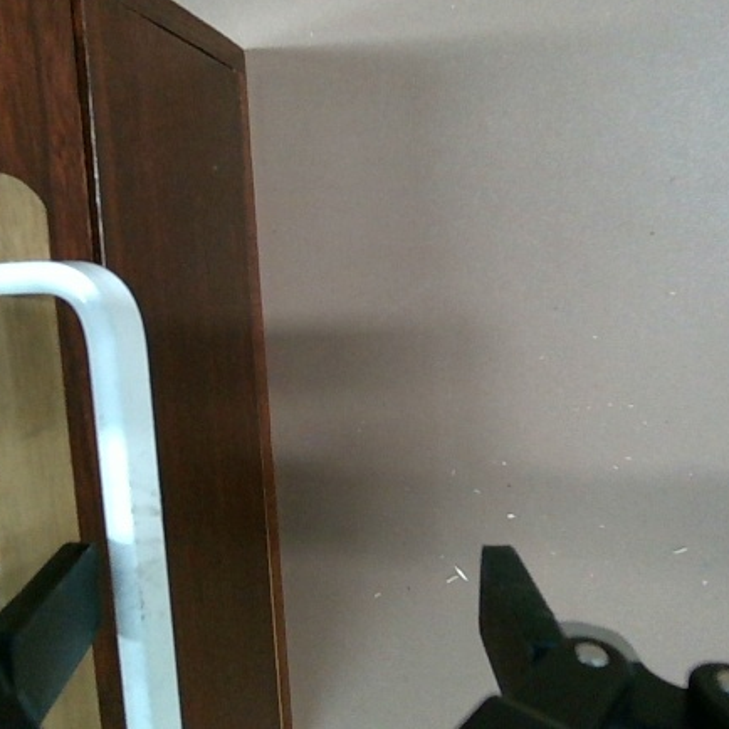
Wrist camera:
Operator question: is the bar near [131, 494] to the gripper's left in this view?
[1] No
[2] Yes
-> 2
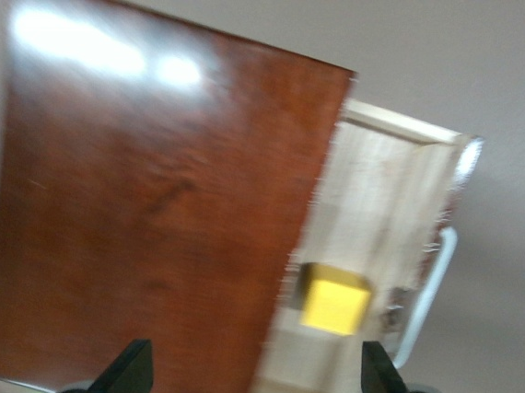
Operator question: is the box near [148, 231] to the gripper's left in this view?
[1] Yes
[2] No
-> 1
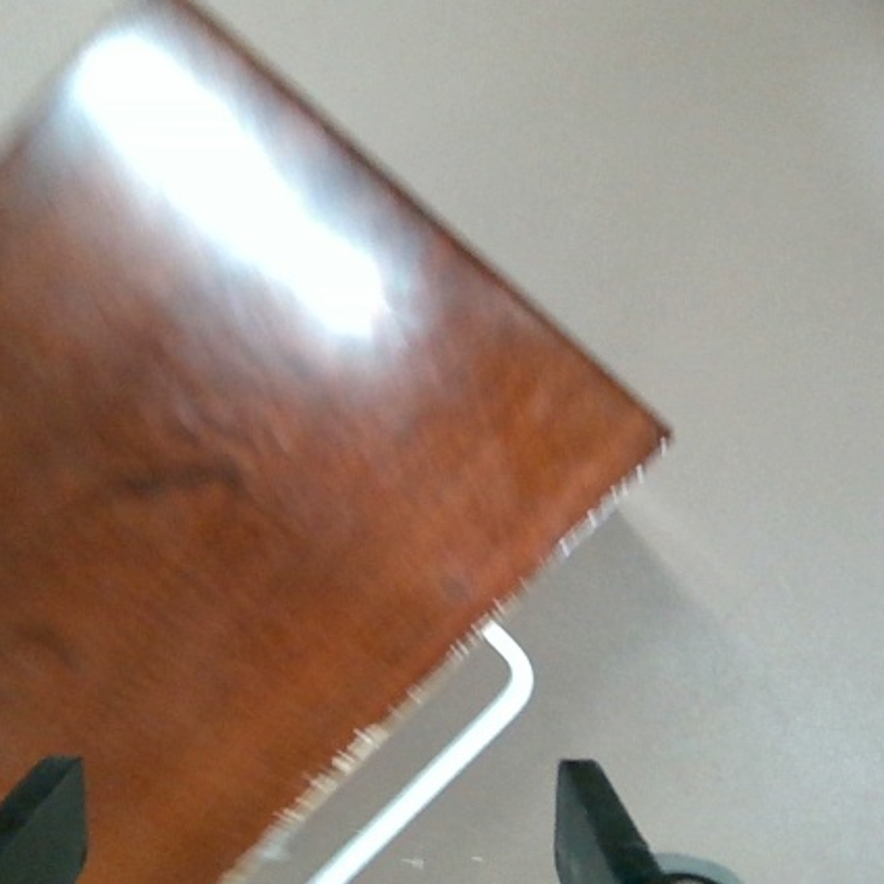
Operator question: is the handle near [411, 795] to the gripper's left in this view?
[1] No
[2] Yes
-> 1
